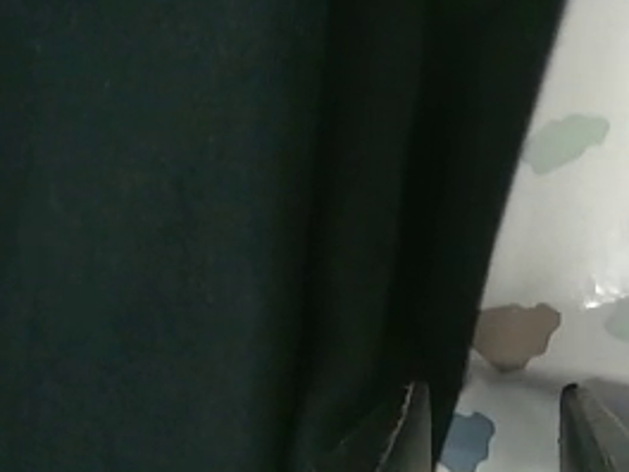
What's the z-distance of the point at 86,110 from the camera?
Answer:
around 0.192 m
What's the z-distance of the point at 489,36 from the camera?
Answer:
around 0.143 m
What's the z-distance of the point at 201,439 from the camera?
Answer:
around 0.169 m
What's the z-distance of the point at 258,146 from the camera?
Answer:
around 0.146 m
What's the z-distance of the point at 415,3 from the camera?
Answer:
around 0.139 m
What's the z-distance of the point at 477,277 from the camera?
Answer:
around 0.157 m
